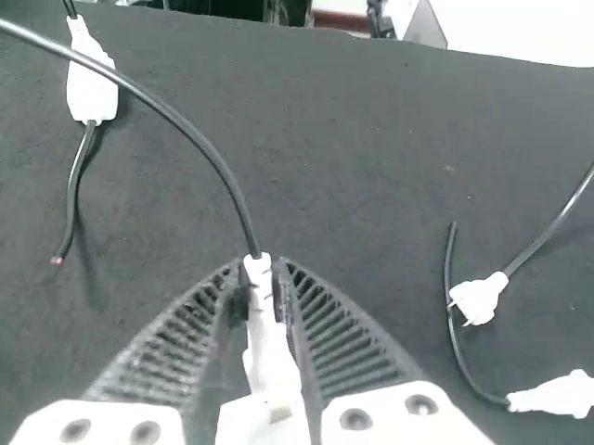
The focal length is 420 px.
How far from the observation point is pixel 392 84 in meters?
0.351

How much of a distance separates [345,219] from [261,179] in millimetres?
61

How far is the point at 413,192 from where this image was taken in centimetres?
28.8

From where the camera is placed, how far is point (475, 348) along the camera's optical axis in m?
0.232

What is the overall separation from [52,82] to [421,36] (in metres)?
1.191

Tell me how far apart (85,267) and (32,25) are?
0.229 m

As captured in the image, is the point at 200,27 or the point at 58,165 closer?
the point at 58,165

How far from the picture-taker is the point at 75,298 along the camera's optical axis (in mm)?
219

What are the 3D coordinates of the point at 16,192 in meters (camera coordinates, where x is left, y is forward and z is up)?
(0.162, 0.249, 0.014)

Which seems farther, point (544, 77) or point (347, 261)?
point (544, 77)

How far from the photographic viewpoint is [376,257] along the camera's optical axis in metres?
0.257

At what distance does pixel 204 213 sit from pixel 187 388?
18.0cm

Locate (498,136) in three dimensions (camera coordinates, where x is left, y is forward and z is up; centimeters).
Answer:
(-16.2, 33.1, 6.2)

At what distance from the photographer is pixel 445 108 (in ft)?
1.127

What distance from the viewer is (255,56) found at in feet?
1.126

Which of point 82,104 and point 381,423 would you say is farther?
point 82,104

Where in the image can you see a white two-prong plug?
(266,357)

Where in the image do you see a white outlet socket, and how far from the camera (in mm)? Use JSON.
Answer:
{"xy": [91, 85], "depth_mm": 280}

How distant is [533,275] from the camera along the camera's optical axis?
0.264m
